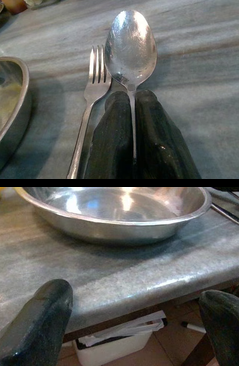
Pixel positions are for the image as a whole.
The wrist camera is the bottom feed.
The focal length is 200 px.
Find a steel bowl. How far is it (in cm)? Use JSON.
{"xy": [110, 203], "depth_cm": 20.0}
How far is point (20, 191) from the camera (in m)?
0.13
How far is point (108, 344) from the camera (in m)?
0.66
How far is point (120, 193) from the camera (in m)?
0.21
